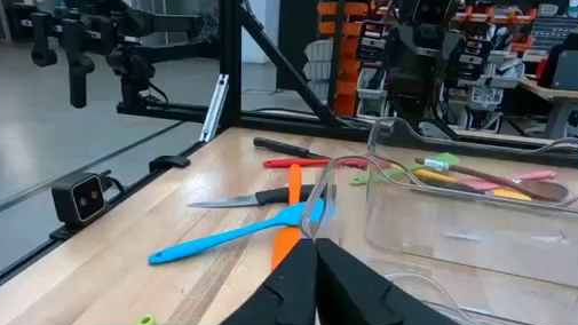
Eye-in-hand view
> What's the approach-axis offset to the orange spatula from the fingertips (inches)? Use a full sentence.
The forward distance from the fingertips along the tool axis to the orange spatula is 9.5 inches.
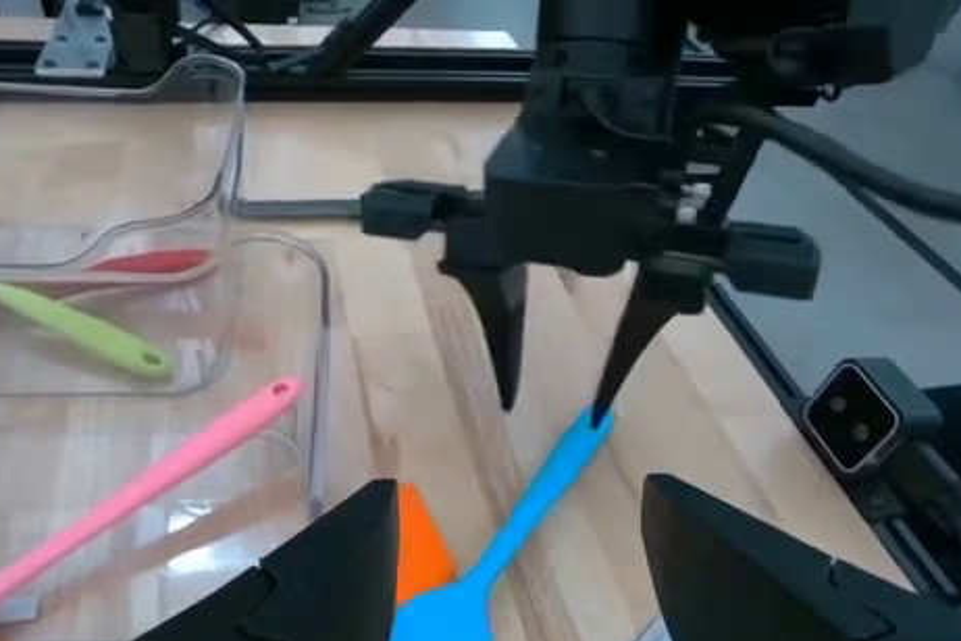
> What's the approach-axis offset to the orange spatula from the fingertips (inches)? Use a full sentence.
The forward distance from the fingertips along the tool axis to the orange spatula is 5.9 inches.
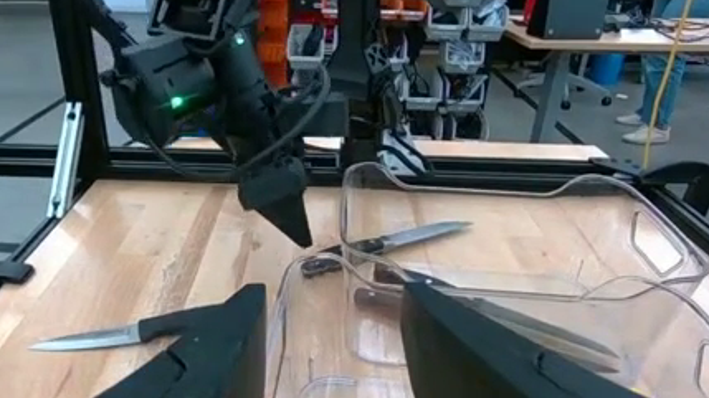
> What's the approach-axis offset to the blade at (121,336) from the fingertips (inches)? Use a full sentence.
The forward distance from the fingertips along the tool axis to the blade at (121,336) is 11.5 inches.
